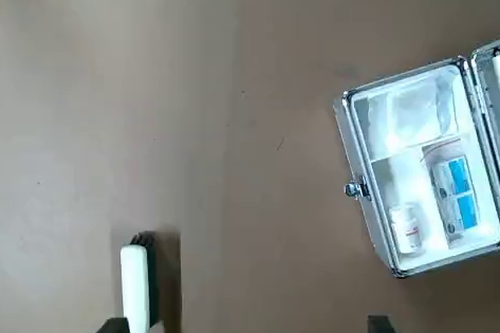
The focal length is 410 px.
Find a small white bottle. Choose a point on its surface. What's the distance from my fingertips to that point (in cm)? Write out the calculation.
Where the fingertips would meet: at (252, 320), depth ≈ 15.6 cm
Small white bottle: at (402, 215), depth ≈ 52.2 cm
Ahead = object depth − fingertip depth = 52.2 − 15.6 = 36.6 cm
Right of the fingertips ≈ 17.1 cm
Down from the fingertips ≈ -0.6 cm
Straight-line distance = √(ahead² + right² + down²) = √(36.6² + 17.1² + (-0.6)²) = 40.4 cm
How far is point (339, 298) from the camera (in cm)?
64.2
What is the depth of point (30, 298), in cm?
65.6
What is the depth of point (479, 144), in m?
0.516
